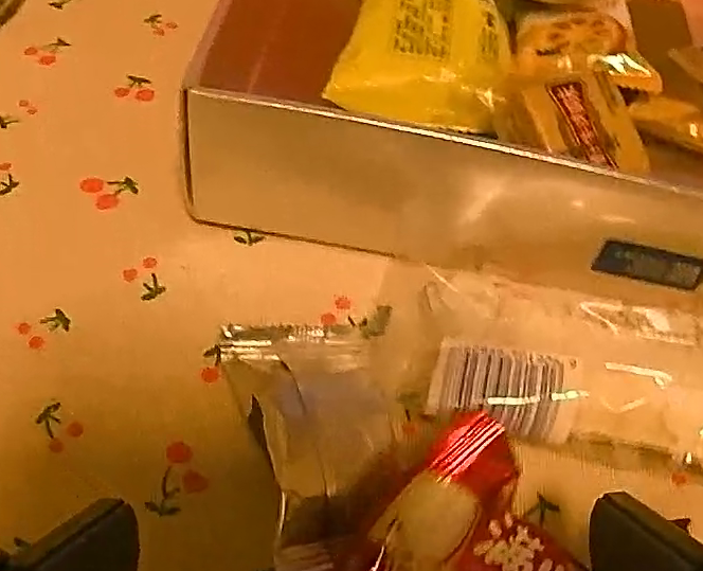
The point at x=216, y=337 lies at roughly twenty centimetres from the camera.
The point at x=202, y=523 and the point at x=339, y=97 are thirteen centimetres apart.
The distance between the camera and the point at x=54, y=199 comes out to twenty-two centimetres.
